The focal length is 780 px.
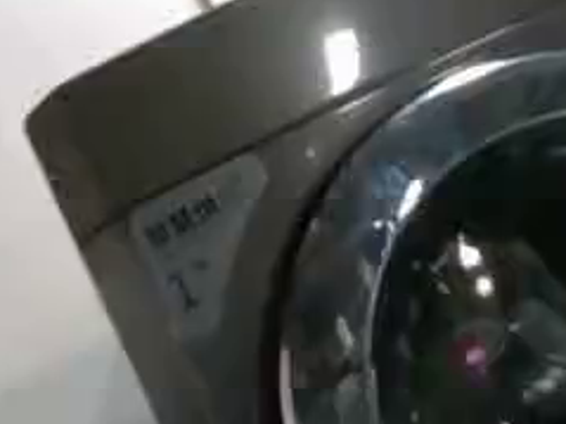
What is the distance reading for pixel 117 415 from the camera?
1.161 meters

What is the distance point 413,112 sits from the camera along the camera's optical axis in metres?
0.656

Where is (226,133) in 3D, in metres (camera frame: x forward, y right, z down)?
(0.658, -0.048, -0.063)

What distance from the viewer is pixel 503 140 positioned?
0.677 metres

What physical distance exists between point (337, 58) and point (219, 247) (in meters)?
0.208

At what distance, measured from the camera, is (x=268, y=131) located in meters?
0.663

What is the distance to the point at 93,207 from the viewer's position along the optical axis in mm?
629

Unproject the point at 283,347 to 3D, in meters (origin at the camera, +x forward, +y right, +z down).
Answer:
(0.587, -0.001, 0.103)

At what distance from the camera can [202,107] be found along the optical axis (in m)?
0.664

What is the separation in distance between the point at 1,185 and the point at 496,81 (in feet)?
2.861

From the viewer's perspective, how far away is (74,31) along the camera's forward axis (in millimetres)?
1379

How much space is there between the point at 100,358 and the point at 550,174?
0.754 m

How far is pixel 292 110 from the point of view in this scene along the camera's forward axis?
675 millimetres

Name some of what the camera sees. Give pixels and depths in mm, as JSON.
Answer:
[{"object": "door", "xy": [339, 306], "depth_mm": 600}]
